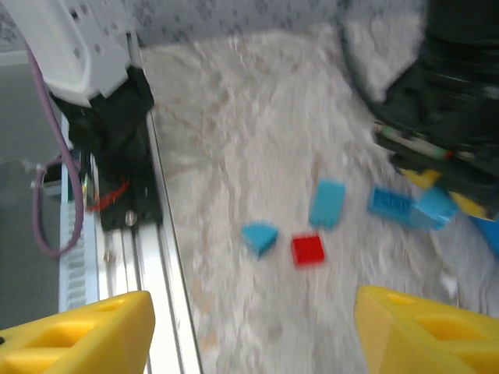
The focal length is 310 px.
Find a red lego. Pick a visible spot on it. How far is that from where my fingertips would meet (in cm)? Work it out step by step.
Where the fingertips would meet: pixel (254, 302), depth ≈ 9.3 cm
Red lego: pixel (308, 249), depth ≈ 34.5 cm
Ahead = object depth - fingertip depth = 34.5 - 9.3 = 25.2 cm
Right of the fingertips ≈ 6.4 cm
Down from the fingertips ≈ 3.5 cm
Total distance = sqrt(ahead^2 + right^2 + down^2) = sqrt(25.2^2 + 6.4^2 + 3.5^2) = 26.2 cm
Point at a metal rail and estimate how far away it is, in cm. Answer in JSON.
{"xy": [141, 258], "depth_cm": 34.9}
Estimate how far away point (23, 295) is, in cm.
32.3
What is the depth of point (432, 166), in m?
0.174
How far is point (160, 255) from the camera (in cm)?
35.1
